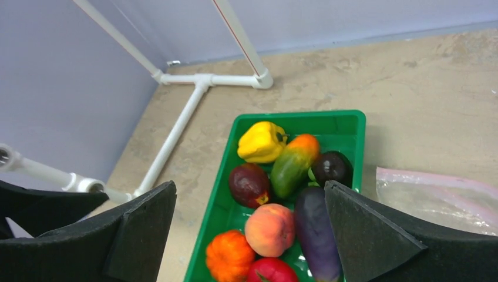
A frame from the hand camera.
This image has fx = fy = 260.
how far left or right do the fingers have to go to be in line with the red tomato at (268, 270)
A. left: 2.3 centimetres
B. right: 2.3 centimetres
B
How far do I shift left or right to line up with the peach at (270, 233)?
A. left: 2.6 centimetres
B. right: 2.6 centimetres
B
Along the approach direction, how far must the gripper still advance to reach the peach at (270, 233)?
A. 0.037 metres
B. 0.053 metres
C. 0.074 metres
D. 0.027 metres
C
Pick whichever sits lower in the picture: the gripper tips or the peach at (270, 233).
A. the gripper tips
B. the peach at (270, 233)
B
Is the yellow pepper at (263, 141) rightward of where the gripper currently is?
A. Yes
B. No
A
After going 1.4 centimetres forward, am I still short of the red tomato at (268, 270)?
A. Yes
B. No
A
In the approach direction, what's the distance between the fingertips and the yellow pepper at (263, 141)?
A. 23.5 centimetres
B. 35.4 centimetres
A
